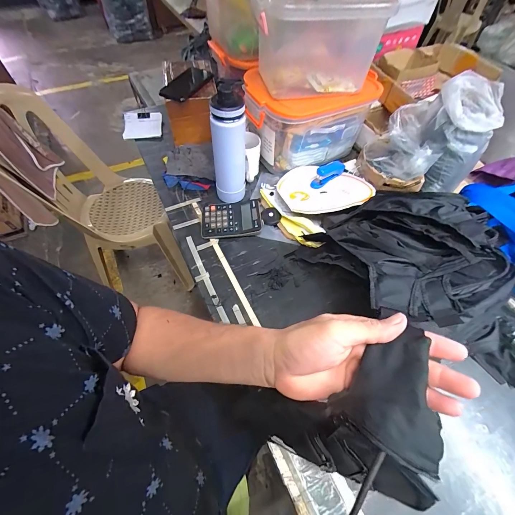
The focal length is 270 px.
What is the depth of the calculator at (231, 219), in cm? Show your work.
Opposite edges: (201, 223), (261, 216)
Real size ≈ 14.8 cm
Apparent size = √((261 − 201)² + (223 − 216)²) = 60 px
Depth = focal length × real size / apparent size = 270 × 14.8 / 60 = 66.6 cm
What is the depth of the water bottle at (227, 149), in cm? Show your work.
Opposite edges: (226, 80), (231, 203)
Real size ≈ 28.1 cm
Apparent size = √((231 − 226)² + (203 − 80)²) = 123 px
Depth = focal length × real size / apparent size = 270 × 28.1 / 123 = 61.7 cm
